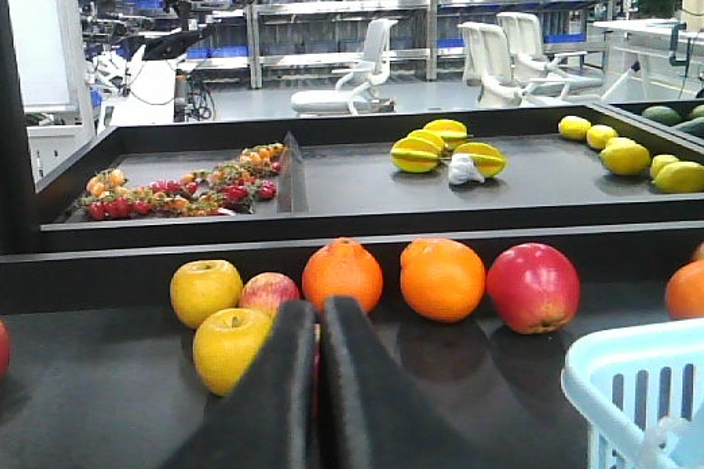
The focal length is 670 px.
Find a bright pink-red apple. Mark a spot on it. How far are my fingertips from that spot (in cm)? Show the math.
Where the fingertips would meet: pixel (319, 341), depth ≈ 12.0 cm
Bright pink-red apple: pixel (534, 287), depth ≈ 68.4 cm
Ahead = object depth − fingertip depth = 68.4 − 12.0 = 56.4 cm
Right of the fingertips ≈ 22.1 cm
Down from the fingertips ≈ 8.5 cm
Total distance = √(ahead² + right² + down²) = √(56.4² + 22.1² + 8.5²) = 61.2 cm
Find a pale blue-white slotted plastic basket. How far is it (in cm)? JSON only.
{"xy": [656, 407], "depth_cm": 42.3}
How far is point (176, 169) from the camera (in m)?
1.427
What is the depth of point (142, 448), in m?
0.553
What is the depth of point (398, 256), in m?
0.808
